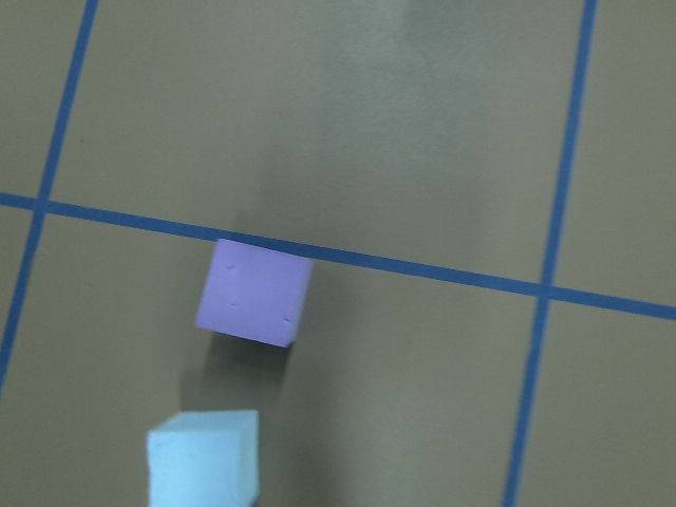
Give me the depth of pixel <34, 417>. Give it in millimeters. 388 millimeters.
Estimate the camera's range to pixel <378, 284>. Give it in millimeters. 391 millimeters.
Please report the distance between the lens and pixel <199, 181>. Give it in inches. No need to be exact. 16 inches.
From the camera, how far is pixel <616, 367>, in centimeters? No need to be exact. 39 centimeters.
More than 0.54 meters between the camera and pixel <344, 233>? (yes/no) No.
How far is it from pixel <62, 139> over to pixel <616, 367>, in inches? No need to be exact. 19 inches.
